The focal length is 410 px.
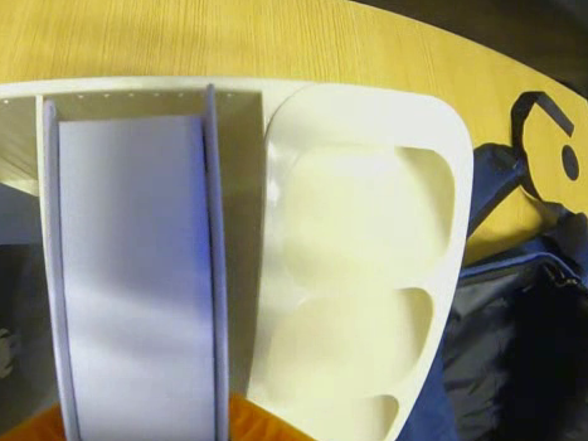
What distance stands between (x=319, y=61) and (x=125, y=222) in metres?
0.32

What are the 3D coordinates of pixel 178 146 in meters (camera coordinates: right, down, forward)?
(-0.025, -0.019, 0.085)

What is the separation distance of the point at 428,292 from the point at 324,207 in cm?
6.8

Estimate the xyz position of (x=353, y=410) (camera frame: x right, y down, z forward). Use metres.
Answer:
(0.038, 0.106, 0.183)

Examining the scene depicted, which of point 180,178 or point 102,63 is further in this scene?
point 102,63

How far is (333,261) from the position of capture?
15.4 centimetres

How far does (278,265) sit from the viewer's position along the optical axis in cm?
14.0

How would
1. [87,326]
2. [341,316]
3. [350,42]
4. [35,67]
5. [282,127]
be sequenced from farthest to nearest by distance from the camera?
[350,42] > [35,67] > [341,316] > [282,127] > [87,326]

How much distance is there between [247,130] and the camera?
13.8cm

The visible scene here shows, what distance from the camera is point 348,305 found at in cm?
16.2

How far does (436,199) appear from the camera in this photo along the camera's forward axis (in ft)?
0.55

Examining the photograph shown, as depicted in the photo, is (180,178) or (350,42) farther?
(350,42)

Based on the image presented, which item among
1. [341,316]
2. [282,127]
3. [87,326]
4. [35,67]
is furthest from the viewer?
[35,67]

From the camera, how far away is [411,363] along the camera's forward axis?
182mm

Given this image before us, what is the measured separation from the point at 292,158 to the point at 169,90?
0.05 metres

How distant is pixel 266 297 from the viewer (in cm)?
14.0

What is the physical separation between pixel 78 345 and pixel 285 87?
108mm

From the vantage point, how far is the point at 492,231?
0.39 meters

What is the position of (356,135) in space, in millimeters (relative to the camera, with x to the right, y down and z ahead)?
(24, -34, 141)

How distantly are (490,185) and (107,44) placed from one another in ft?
1.29

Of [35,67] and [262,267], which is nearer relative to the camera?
[262,267]

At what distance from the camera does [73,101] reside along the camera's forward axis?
4.35 inches

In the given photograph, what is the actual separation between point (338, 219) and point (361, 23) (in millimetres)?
320
